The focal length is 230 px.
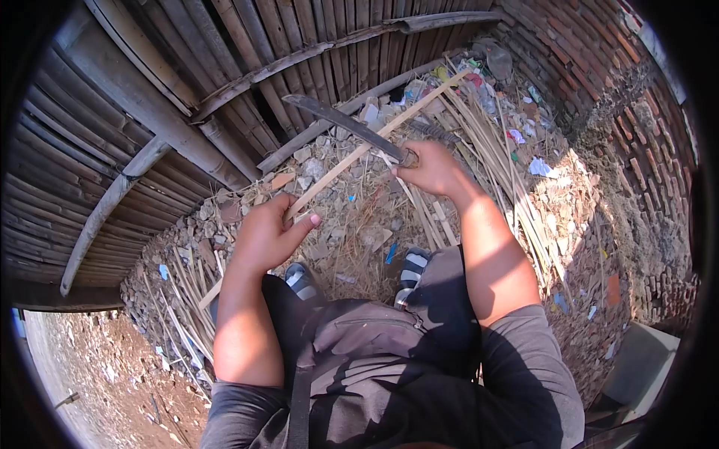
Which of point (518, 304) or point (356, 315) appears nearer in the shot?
point (518, 304)

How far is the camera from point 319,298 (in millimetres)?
662

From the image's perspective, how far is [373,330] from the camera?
340 mm

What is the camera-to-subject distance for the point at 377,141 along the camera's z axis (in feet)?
1.14

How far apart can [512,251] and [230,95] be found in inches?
25.78

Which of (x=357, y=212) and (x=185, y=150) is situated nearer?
(x=185, y=150)

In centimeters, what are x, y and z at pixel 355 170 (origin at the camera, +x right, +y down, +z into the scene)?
(-0.4, -17.1, 77.0)

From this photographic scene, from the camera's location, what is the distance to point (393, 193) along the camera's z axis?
0.78 metres

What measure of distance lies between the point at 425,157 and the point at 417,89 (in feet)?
2.25

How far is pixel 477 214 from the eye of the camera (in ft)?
1.00

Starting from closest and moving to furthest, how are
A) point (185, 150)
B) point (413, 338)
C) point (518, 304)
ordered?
point (518, 304)
point (413, 338)
point (185, 150)

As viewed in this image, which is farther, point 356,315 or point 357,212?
point 357,212

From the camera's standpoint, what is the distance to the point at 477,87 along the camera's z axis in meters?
0.85

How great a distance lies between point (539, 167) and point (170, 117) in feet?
4.34

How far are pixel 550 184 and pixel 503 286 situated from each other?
0.87 metres

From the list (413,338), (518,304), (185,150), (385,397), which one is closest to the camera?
(385,397)

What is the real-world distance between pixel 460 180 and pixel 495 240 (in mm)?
106

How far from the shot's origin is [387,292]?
750mm

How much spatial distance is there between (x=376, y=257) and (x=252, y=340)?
1.775ft

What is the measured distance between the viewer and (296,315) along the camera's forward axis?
1.283 ft

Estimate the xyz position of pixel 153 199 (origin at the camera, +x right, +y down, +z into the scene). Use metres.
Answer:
(-0.685, -0.072, 0.551)

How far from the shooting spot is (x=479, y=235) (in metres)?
0.30

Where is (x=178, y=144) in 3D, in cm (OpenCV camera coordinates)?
(-41.5, -18.0, 39.6)
